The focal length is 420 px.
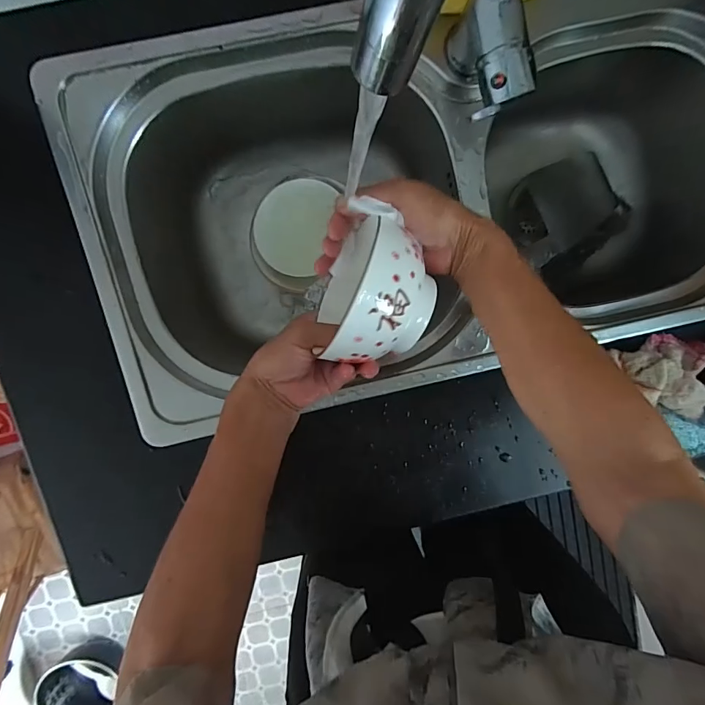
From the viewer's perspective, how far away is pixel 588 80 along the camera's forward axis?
573 millimetres

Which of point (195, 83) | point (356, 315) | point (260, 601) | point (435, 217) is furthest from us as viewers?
point (260, 601)

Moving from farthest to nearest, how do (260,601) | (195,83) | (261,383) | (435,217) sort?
(260,601) > (195,83) > (261,383) > (435,217)

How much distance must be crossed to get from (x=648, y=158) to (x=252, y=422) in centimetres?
60.7

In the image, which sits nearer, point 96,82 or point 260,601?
point 96,82

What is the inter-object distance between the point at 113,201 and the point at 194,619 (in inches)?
14.97

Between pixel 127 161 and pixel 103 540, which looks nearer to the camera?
pixel 127 161

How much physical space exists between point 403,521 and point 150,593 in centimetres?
26.2

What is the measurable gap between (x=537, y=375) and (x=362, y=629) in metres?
0.287

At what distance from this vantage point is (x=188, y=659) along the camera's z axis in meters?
0.292

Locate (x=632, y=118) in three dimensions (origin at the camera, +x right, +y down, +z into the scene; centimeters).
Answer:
(38.2, -31.7, 55.1)

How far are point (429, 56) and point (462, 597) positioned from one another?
0.526 metres

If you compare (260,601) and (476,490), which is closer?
(476,490)

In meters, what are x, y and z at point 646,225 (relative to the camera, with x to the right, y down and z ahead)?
(0.412, -0.177, 0.567)

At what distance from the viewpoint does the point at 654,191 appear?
0.548 m

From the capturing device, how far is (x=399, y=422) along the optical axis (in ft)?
1.497

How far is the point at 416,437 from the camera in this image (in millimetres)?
459

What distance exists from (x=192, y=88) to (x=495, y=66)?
28.7 centimetres

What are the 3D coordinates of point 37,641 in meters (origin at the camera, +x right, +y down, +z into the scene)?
(-0.949, 0.878, 1.343)

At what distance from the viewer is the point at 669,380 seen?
1.370 feet

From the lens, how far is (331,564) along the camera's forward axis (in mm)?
483

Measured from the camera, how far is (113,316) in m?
0.429

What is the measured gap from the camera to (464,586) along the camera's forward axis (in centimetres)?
41.6
